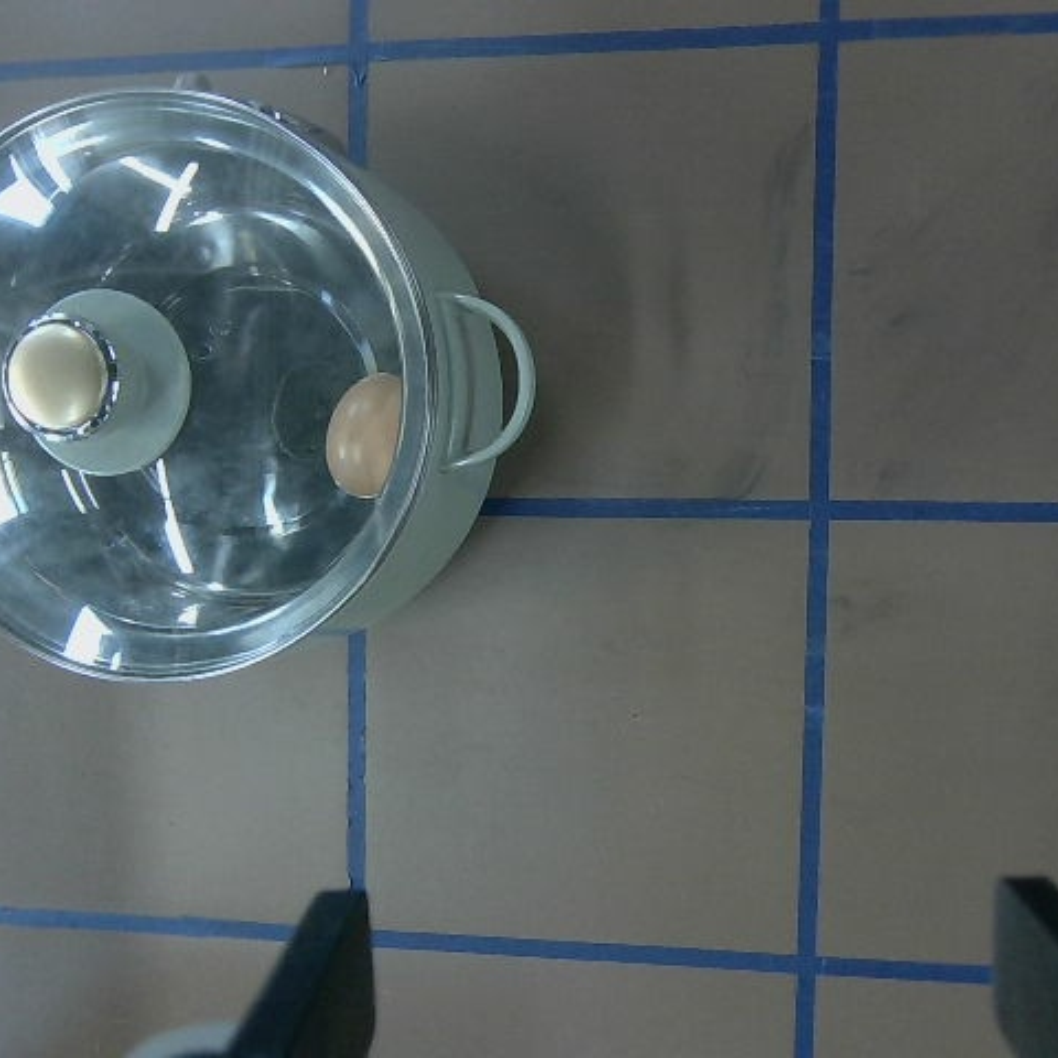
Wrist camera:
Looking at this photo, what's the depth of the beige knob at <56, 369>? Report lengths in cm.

35.6 cm

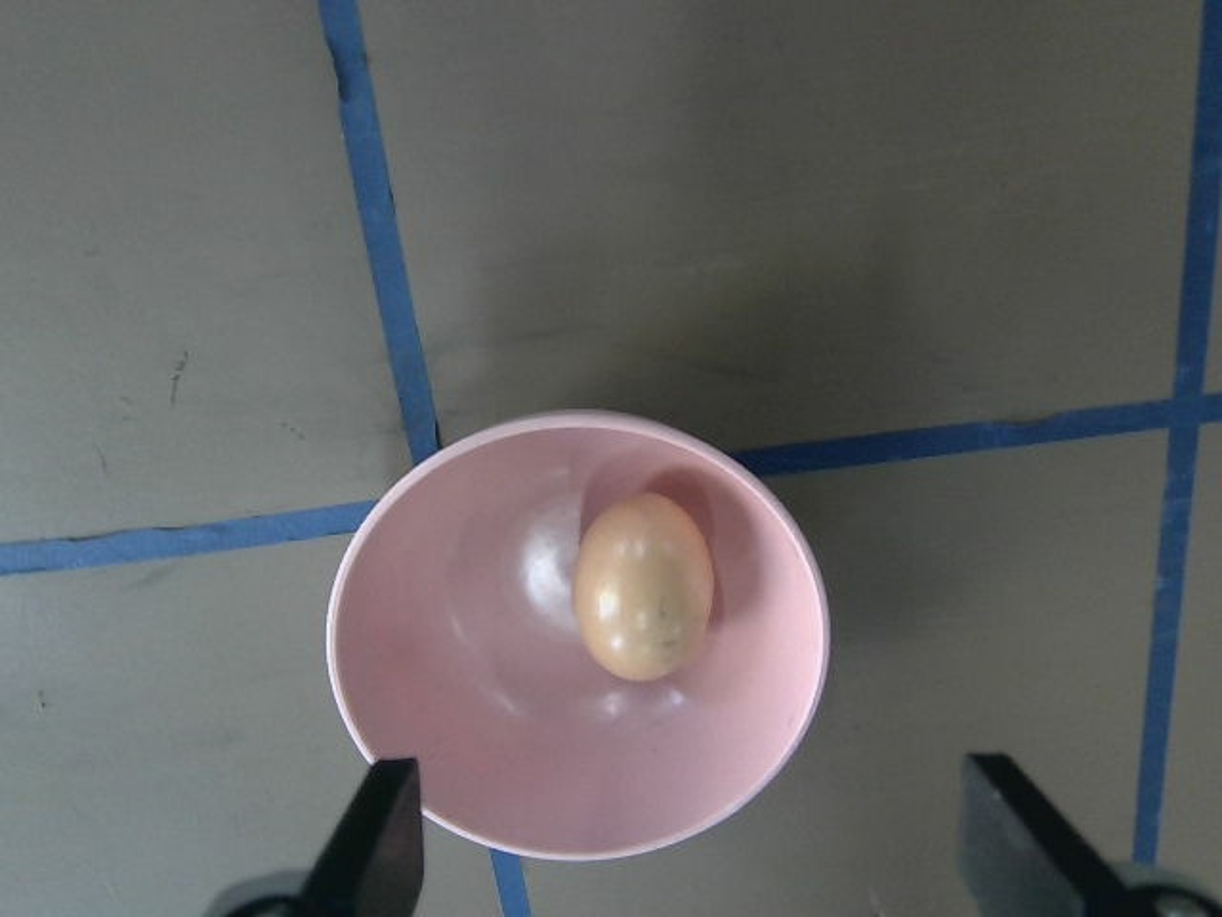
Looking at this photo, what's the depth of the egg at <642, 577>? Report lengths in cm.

25.5 cm

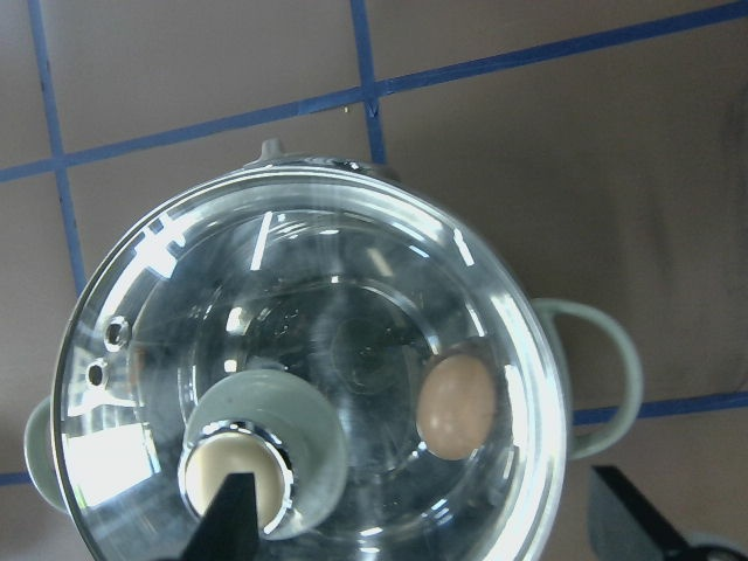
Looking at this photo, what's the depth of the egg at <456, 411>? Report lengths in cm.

28.2 cm

